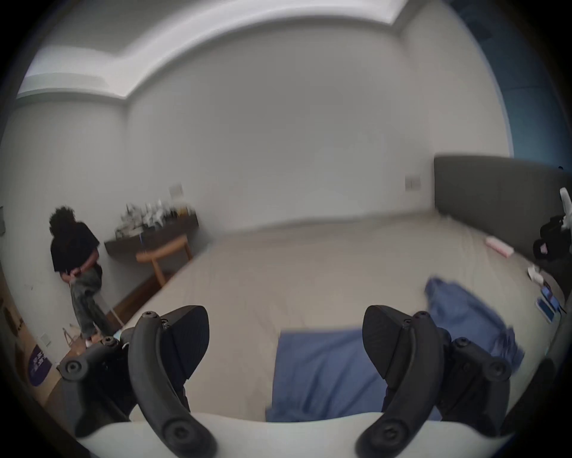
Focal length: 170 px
Question: I'd like the distance from the camera to the spot at pixel <302, 301>.
Answer: 57 cm

Question: If I'm looking through this camera, how far away is the spot at pixel <302, 233>?
Answer: 125 cm

Question: Need the closer of the spot at pixel <186, 340> and the spot at pixel <420, 200> to the camera.
Answer: the spot at pixel <186, 340>

Question: What distance is the spot at pixel <293, 129> from the camera at?
Answer: 118 cm

Question: If I'm looking through this camera, how far away is the spot at pixel <154, 151>?
Answer: 132 cm

Question: Quick one: depth of the spot at pixel <267, 134>?
Answer: 121 cm

